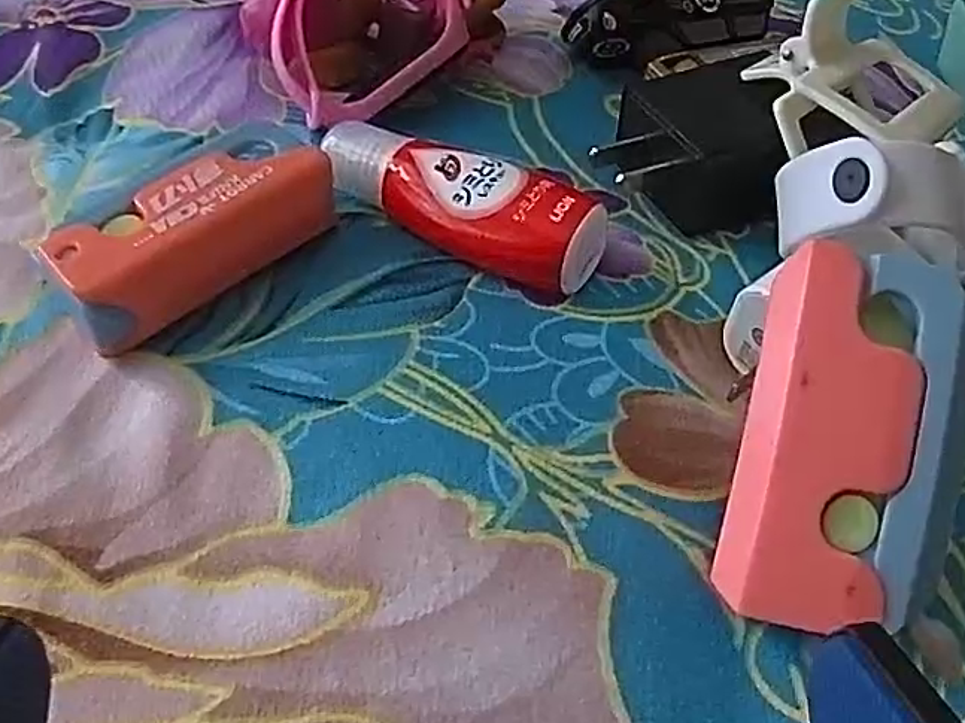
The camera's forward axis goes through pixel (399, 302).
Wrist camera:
**Where in 3D space is the red tube, relative to the camera? Use the camera axes x forward, y left, z up and give the answer in centimetres.**
(20.4, -1.9, 3.0)

